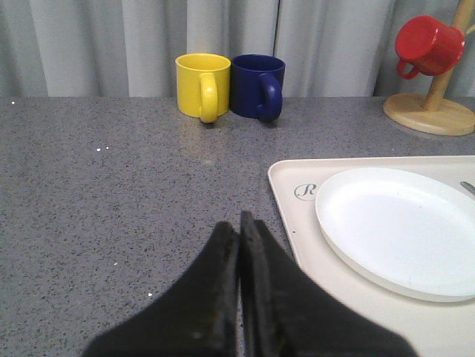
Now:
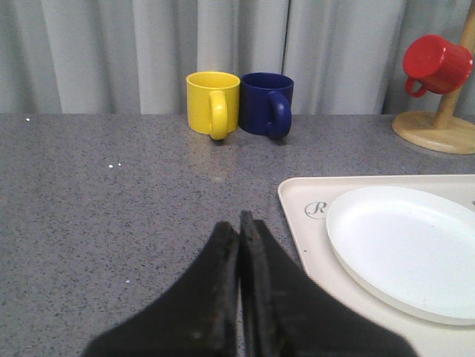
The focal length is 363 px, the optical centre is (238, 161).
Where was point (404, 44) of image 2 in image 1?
[396, 26]
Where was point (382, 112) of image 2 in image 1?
[373, 94]
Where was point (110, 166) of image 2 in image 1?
[98, 149]
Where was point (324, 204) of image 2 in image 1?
[314, 185]
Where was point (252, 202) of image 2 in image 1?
[242, 185]
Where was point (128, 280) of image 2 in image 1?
[115, 263]
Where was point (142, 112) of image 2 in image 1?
[131, 95]
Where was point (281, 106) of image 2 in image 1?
[272, 89]
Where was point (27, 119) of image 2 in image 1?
[13, 102]
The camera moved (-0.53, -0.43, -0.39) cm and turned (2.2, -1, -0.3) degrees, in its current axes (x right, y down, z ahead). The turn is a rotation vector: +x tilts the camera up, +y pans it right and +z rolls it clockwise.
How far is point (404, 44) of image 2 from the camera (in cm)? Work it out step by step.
In image 1: (396, 26)
Lens distortion: small
Corrected for the turn = (396, 26) rotated by (-2.2, 1, 0.3) degrees = (402, 42)
Parallax in x = 402 - 404 = -2 px, too small to triangulate
Depth ≈ 66.4 cm
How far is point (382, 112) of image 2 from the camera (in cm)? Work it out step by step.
In image 1: (373, 94)
Lens distortion: small
Corrected for the turn = (373, 94) rotated by (-2.2, 1, 0.3) degrees = (380, 109)
Parallax in y = 109 - 112 = -3 px, too small to triangulate
Depth ≈ 72.2 cm
